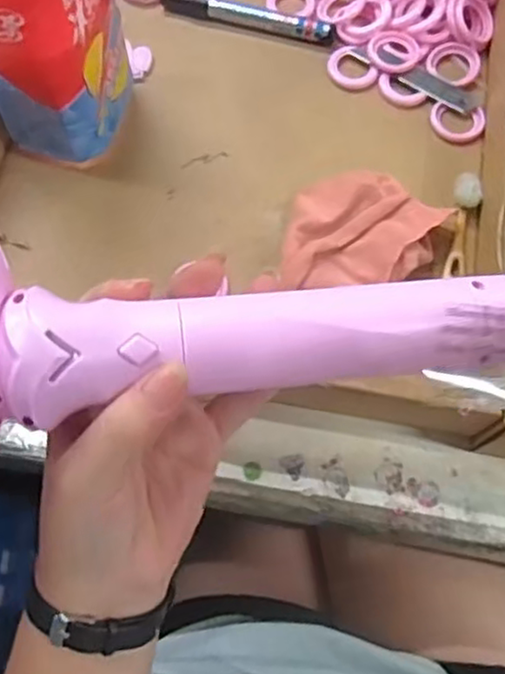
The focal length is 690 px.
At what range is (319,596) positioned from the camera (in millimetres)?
521

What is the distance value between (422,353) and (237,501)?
18.7cm

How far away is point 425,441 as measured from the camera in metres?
0.42

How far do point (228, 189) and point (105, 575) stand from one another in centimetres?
28.6

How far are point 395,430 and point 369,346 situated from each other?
177 millimetres

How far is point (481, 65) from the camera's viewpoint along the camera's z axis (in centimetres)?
50.3

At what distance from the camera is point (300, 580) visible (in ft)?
1.72

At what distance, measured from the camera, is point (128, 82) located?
1.553ft

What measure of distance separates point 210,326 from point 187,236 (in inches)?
8.62

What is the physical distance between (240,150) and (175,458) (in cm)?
26.9

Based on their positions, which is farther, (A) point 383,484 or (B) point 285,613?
(B) point 285,613

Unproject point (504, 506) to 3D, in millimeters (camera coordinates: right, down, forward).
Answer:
(146, 98, 406)

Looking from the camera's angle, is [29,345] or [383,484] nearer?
[29,345]

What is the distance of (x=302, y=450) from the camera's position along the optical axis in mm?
414

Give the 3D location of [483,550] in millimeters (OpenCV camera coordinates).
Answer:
(133, 123, 404)

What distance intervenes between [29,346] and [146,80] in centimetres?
33.8

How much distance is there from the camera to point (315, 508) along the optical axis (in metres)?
0.41

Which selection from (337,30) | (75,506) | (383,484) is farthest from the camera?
(337,30)

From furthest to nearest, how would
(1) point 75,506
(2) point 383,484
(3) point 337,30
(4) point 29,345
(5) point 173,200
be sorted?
(3) point 337,30 > (5) point 173,200 > (2) point 383,484 > (1) point 75,506 > (4) point 29,345

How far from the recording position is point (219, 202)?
0.47 metres

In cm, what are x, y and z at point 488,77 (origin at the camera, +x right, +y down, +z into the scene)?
(17.1, -18.9, 50.6)

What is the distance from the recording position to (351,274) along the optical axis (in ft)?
1.44

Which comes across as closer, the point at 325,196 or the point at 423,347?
the point at 423,347
